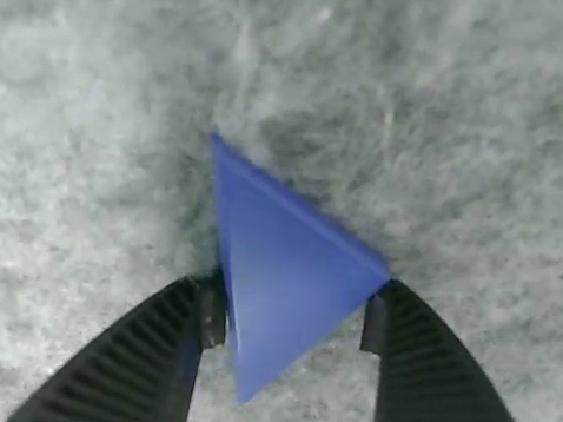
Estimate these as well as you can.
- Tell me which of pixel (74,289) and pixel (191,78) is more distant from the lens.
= pixel (74,289)
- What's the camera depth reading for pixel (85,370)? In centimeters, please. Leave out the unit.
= 9.1
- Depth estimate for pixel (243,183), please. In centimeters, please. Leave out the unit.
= 10.5
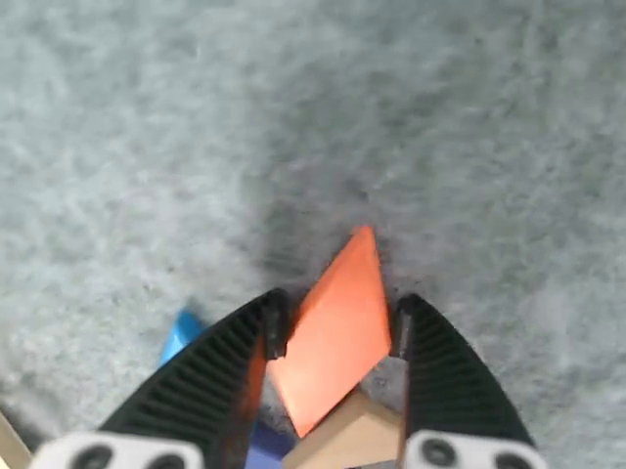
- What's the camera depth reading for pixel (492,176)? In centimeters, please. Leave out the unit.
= 9.6
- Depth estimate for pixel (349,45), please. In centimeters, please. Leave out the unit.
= 8.4
